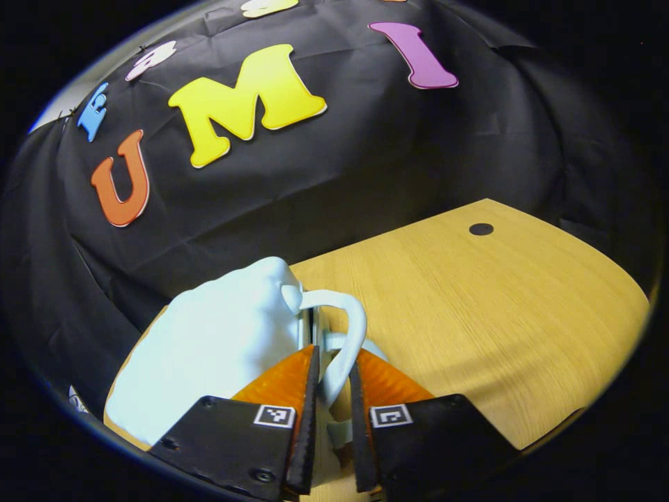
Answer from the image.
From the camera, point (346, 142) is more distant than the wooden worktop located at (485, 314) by 17.9 cm.
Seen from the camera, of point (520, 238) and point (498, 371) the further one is point (520, 238).
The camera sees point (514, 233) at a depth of 33.1 cm.
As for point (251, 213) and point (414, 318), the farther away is point (251, 213).
